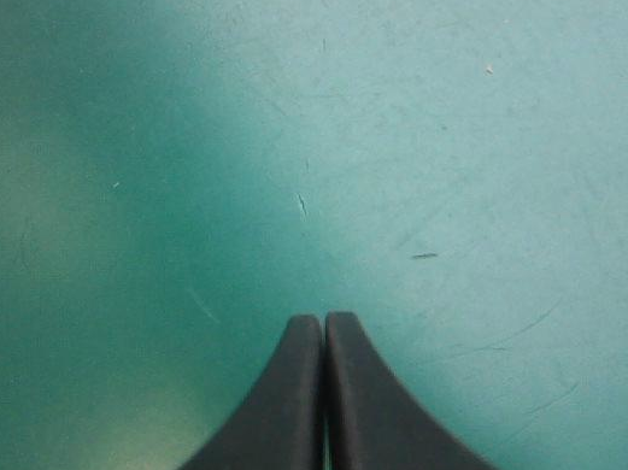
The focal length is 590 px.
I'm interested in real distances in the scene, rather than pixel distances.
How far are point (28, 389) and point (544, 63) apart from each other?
229mm

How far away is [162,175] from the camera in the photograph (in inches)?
9.23

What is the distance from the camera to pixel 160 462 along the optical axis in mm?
212

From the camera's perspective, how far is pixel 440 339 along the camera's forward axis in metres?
0.211

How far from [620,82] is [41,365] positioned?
24.0 cm

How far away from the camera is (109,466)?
0.701ft

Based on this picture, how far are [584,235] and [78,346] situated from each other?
0.187m

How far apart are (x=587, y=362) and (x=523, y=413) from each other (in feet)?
0.092

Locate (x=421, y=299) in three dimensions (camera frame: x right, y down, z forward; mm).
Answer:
(38, 23, 215)

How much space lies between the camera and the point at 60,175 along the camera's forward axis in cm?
23.8

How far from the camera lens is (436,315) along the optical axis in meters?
0.213

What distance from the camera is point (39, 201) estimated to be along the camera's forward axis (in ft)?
0.777

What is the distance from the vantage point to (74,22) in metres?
0.253

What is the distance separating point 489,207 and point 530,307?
38 mm

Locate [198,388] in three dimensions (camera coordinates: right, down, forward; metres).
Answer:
(-0.041, 0.054, 0.216)

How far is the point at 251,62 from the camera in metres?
0.242

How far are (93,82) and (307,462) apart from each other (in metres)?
0.216

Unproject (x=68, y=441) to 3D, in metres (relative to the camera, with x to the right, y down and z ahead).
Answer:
(-0.087, 0.073, 0.217)
